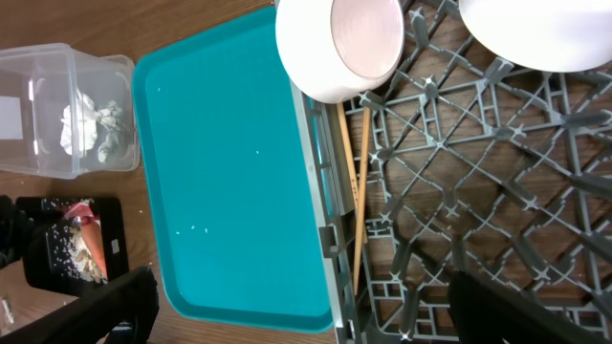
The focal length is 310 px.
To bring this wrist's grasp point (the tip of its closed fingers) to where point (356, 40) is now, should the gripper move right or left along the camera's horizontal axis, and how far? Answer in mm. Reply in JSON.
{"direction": "right", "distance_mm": 42}

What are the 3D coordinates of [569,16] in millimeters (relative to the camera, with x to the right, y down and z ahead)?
(167, -97, 193)

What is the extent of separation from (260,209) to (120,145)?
0.256 metres

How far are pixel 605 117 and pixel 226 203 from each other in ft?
1.372

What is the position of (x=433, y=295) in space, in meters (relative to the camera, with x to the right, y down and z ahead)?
(0.137, 0.132, 0.324)

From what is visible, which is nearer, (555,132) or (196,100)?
(555,132)

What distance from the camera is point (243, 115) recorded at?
42.0 centimetres

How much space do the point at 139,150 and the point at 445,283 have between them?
1.568 feet

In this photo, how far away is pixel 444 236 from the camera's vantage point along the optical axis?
317mm

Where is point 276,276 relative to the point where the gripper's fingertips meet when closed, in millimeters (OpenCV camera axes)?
(-35, 109, 326)

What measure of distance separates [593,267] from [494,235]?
0.076 m

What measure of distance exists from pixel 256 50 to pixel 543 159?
338mm

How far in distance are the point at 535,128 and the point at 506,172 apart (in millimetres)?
47

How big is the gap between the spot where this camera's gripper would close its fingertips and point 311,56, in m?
0.194

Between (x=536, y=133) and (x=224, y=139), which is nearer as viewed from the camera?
(x=536, y=133)

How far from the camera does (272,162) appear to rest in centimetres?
40.7

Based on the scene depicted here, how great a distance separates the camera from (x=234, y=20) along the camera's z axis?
0.398m

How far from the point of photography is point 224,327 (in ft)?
1.546

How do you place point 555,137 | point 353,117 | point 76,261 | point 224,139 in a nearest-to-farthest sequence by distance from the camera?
1. point 555,137
2. point 353,117
3. point 224,139
4. point 76,261

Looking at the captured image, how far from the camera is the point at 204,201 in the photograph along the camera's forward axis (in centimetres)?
46.3

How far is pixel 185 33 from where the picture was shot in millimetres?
453

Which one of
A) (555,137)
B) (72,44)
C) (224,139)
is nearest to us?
(555,137)

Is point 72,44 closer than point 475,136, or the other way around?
point 475,136

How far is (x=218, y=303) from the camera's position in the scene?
0.471 metres

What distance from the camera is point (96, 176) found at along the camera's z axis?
0.569 m

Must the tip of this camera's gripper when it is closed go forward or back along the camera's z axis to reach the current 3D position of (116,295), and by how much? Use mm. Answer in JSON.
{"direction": "back", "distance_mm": 20}

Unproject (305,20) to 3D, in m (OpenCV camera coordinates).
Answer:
(0.002, -0.114, 0.235)
